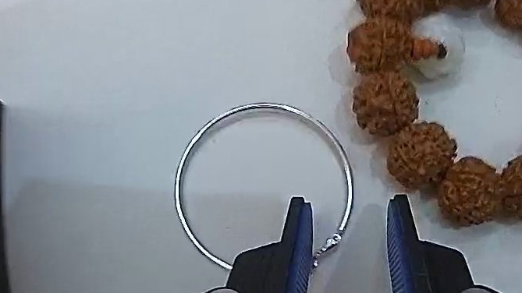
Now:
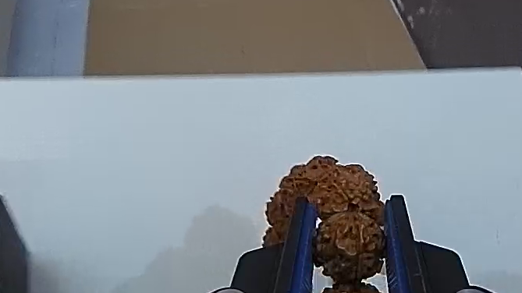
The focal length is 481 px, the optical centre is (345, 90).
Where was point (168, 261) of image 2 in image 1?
[173, 76]
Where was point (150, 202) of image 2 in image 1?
[151, 10]
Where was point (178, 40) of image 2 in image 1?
out of view
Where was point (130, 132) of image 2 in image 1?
out of view
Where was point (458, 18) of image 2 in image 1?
out of view
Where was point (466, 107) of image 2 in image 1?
out of view
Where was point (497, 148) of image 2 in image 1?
out of view
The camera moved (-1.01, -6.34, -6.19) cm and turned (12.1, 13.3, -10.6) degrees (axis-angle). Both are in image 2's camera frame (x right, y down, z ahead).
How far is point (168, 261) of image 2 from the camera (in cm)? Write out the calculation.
In image 1: (173, 76)
Lens distortion: too large to triangulate
Estimated depth ≈ 19.1 cm
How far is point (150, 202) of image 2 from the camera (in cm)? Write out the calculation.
In image 1: (151, 10)
Lens distortion: too large to triangulate
Estimated depth ≈ 20.4 cm
